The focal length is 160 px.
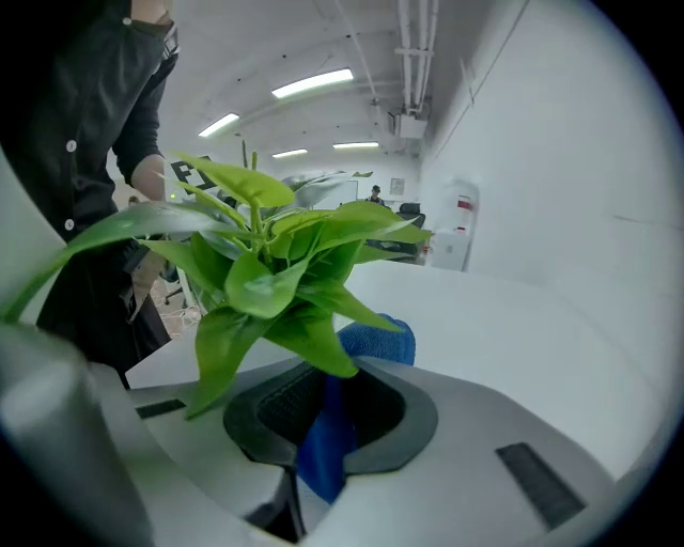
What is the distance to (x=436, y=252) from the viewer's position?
1356 mm

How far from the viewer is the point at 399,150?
4.65 meters

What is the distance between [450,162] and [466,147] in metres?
0.63

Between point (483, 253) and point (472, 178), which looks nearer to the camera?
point (483, 253)

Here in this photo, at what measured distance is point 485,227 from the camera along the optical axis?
3.176 feet

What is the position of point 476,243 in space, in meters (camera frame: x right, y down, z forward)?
(1.134, -0.251, 1.110)

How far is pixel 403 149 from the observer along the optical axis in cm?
450.2

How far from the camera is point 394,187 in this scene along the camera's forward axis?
5.33 metres

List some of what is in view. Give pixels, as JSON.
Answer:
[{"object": "blue cloth", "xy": [375, 339]}]

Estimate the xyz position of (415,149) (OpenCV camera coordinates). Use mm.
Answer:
(2493, -4130, 4332)

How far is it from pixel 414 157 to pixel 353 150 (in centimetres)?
221.2

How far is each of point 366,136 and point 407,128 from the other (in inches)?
77.97

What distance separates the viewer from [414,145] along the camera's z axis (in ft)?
13.68

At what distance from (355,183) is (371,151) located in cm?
240.9

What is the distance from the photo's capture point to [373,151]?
497.0cm

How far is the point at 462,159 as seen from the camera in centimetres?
135.6
